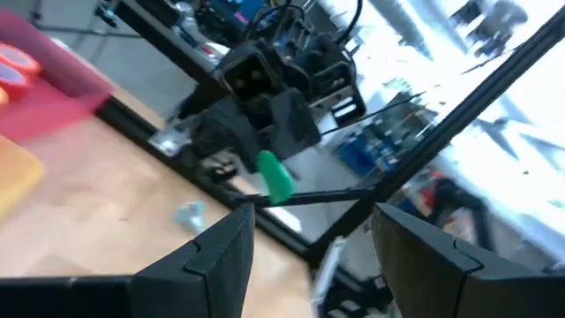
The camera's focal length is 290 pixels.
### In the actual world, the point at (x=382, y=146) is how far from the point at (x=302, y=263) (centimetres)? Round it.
457 centimetres

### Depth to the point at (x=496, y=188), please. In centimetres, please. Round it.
423 centimetres

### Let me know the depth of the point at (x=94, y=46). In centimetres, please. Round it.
268 centimetres

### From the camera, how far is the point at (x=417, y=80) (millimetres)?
4263 millimetres

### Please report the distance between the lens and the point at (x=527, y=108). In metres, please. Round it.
3.64 metres

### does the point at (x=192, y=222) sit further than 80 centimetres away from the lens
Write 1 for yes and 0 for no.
0

